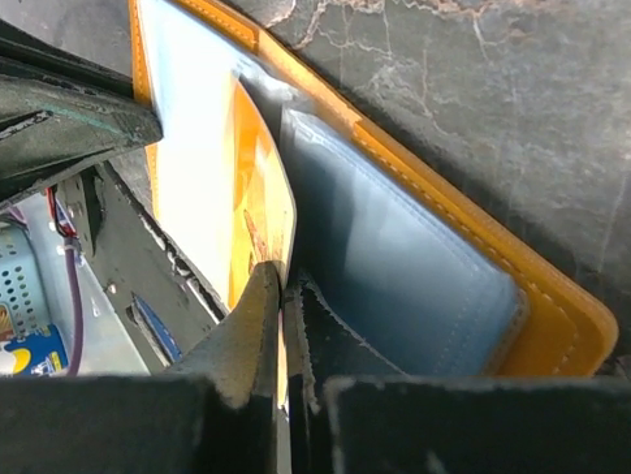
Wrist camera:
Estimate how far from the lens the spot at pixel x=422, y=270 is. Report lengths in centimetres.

Estimated at 10.7 centimetres.

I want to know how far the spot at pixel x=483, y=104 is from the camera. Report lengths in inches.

Around 3.6 inches.

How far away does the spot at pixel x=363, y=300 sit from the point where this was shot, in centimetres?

12.4 centimetres, roughly.

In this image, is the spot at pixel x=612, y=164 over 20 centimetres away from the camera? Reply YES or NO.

NO.

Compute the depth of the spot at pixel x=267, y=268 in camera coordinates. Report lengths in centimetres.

Somewhere near 13.6 centimetres.

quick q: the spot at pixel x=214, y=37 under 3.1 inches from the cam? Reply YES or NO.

NO.

